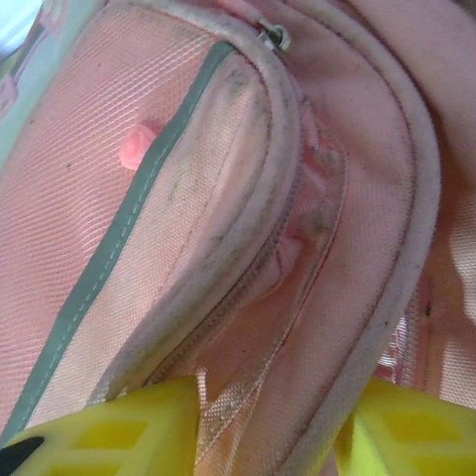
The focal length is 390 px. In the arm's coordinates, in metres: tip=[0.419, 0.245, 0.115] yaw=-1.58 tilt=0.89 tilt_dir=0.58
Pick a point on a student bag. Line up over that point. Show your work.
Student bag: pixel (263, 297)
Spot straight below the gripper: (262, 389)
Gap right in the picture ≈ 0.004 m
Gap up in the picture ≈ 0.021 m
Picture right, in the arm's axes = (cos(yaw), sin(yaw)) = (cos(-1.58), sin(-1.58)) = (-0.009, -1.000)
Picture up, in the arm's axes = (-sin(yaw), cos(yaw)) = (1.000, -0.009)
Move = gap right · picture right + gap up · picture up = 0.004 · (-0.009, -1.000) + 0.021 · (1.000, -0.009) = (0.021, -0.004) m
Target = tip + move = (0.419, 0.245) + (0.021, -0.004) = (0.440, 0.241) m
Distance to move = √(0.021² + (-0.004)²) = 0.021 m
Lined up already (within 0.02 m)? 0.021 ≥ 0.02, so no
